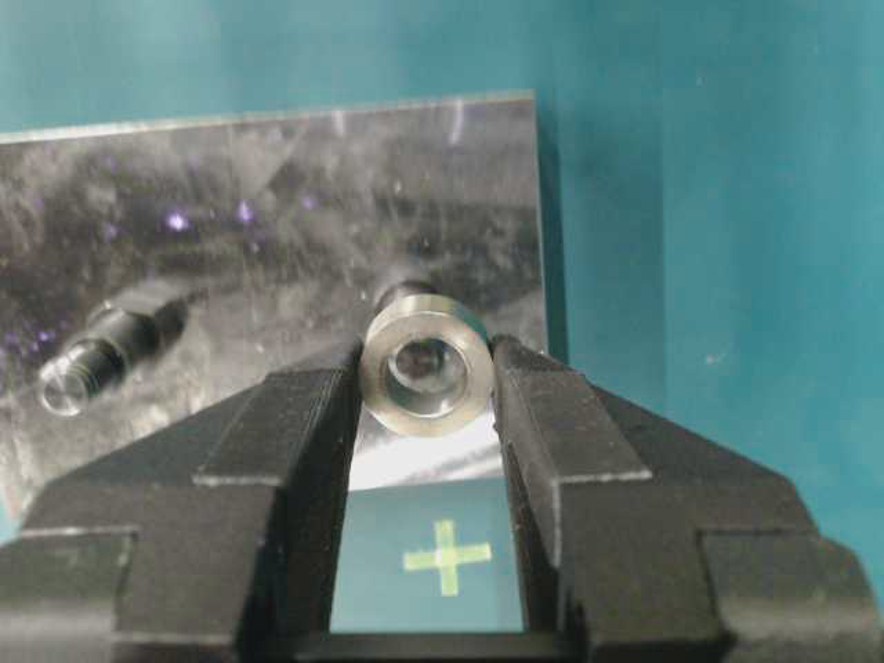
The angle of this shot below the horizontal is 75°.
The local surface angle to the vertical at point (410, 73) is 90°.
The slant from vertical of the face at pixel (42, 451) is 89°.
